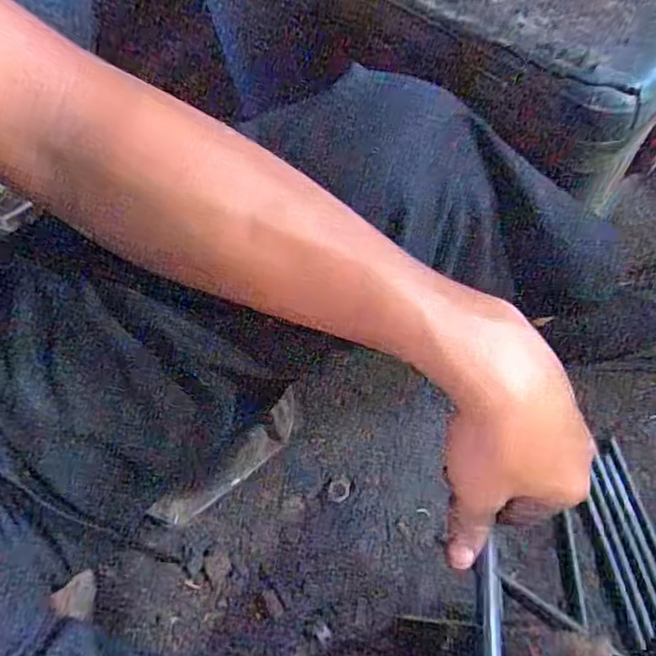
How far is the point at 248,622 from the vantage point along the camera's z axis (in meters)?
0.59

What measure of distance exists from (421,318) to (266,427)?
41.2 centimetres

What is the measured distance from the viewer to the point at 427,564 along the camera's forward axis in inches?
23.73

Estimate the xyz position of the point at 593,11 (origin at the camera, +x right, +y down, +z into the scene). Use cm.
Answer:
(18.3, -21.9, 38.9)

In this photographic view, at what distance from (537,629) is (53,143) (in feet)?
1.93

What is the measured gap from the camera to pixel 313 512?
64.4 cm

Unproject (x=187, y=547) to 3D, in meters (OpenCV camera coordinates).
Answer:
(-0.154, 0.243, 0.627)

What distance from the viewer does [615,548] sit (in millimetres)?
585

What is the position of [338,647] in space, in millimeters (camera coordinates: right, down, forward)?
(11, 326, 578)

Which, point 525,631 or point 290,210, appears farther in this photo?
point 525,631

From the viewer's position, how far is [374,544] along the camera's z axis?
621mm

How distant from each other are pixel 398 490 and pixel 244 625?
0.701 feet

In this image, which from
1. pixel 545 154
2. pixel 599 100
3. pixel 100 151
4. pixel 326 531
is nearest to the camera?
pixel 100 151

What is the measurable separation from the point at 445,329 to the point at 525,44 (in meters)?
0.26

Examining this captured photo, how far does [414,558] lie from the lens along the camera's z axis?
608mm

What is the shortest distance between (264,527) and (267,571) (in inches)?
1.83

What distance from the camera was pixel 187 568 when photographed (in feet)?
2.02

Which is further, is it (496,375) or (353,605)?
(353,605)

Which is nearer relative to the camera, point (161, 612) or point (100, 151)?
point (100, 151)

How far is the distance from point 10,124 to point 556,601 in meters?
0.61

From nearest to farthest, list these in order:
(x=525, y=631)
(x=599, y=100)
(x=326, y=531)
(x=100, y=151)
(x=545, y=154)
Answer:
(x=100, y=151)
(x=599, y=100)
(x=545, y=154)
(x=525, y=631)
(x=326, y=531)

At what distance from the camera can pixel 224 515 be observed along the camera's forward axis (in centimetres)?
64.3

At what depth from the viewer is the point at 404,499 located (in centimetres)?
63.2
